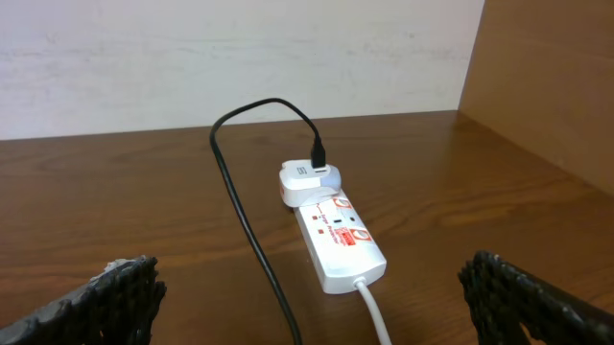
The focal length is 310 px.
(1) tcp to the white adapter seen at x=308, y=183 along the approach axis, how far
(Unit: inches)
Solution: approximately 9.5 in
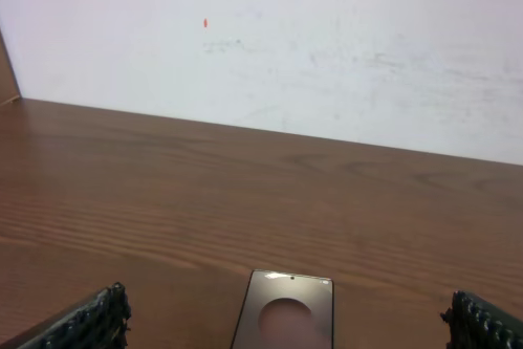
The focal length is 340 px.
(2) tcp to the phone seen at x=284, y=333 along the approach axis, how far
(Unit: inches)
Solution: approximately 4.9 in
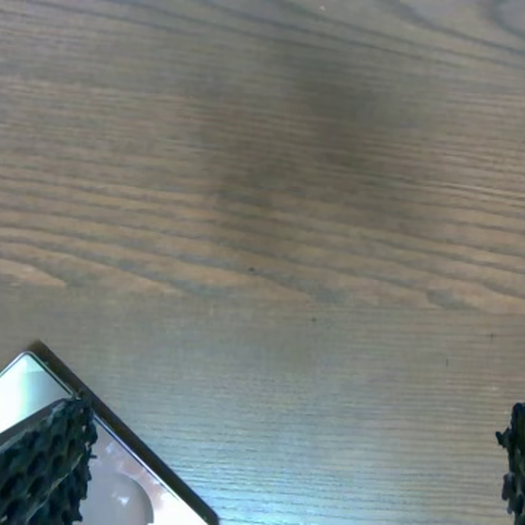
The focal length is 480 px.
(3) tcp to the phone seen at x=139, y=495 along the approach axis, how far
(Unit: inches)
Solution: approximately 4.6 in
